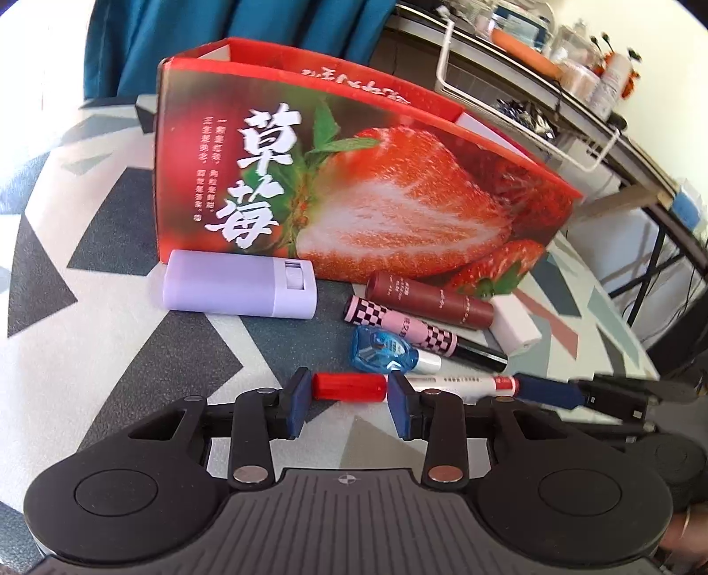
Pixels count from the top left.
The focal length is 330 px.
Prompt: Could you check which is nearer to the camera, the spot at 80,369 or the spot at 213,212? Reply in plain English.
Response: I'd say the spot at 80,369.

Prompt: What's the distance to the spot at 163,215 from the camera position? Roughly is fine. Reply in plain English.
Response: About 0.17 metres from the camera.

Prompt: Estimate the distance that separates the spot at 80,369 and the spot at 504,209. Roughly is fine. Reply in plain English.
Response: It comes to 0.28 metres.

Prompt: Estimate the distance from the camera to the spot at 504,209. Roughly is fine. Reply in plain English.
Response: The camera is 0.21 metres from the spot at 504,209.

